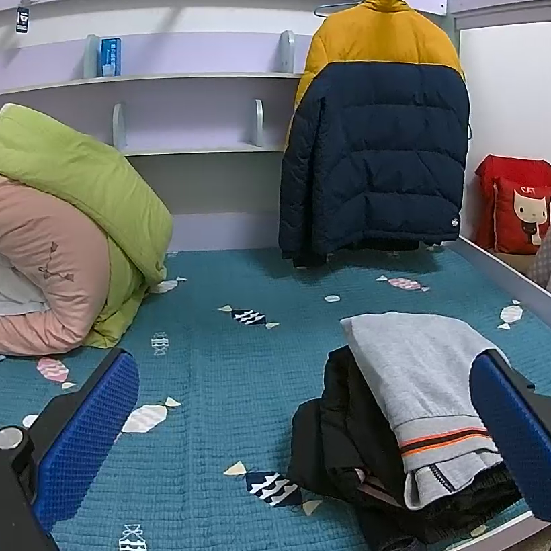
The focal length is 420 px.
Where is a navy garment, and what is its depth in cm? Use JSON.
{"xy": [373, 162], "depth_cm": 117.2}
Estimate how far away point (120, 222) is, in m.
0.945
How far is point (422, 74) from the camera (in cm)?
109.6
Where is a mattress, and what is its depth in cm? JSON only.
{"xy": [232, 347], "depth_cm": 94.2}
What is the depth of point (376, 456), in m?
0.453
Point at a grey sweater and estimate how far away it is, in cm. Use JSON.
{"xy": [414, 362], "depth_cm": 50.3}
